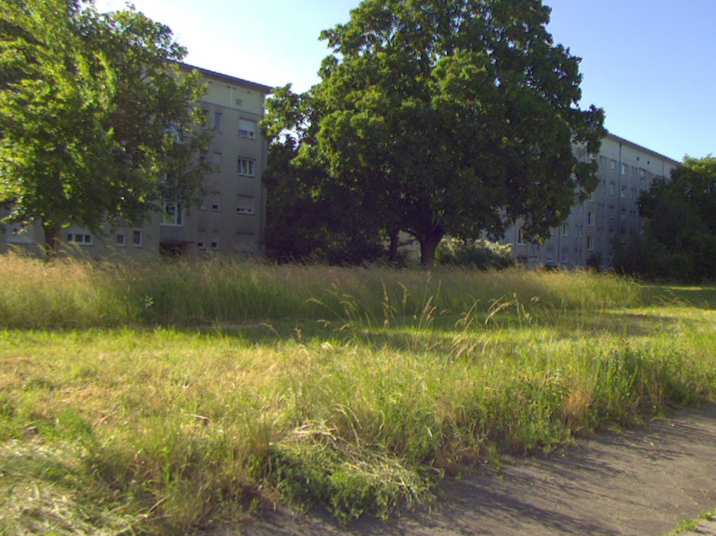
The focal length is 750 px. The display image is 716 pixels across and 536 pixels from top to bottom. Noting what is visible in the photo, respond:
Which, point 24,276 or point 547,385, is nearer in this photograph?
point 547,385

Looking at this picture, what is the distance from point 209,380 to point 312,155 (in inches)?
1111

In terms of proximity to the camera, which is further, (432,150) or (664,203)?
(664,203)

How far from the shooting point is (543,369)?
7.21 m

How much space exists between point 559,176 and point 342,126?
1402cm

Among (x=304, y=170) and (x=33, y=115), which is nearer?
(x=33, y=115)

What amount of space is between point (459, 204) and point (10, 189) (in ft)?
66.5

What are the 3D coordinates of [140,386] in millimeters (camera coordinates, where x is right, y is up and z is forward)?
(-1909, -1005, 6560)

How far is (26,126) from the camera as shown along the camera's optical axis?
14.7 m

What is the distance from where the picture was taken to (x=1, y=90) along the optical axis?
603 inches

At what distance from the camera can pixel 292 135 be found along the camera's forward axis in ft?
129

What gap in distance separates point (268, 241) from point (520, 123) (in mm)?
22637

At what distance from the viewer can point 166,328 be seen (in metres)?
11.2

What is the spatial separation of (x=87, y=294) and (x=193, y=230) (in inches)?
1556

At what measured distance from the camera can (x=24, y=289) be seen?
452 inches

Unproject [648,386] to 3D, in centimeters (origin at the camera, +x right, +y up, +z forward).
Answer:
(306, -120, 792)

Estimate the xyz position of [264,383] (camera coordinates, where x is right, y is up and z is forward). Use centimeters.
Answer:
(-84, -99, 671)

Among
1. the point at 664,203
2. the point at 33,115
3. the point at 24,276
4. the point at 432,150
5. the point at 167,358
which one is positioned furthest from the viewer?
the point at 664,203

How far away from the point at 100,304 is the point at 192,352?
4071 mm

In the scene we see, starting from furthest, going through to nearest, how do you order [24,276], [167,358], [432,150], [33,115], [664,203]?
[664,203] > [432,150] > [33,115] > [24,276] > [167,358]

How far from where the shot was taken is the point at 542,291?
20.2 meters

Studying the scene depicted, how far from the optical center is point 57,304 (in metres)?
11.5

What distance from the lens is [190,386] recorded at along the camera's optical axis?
6.54m
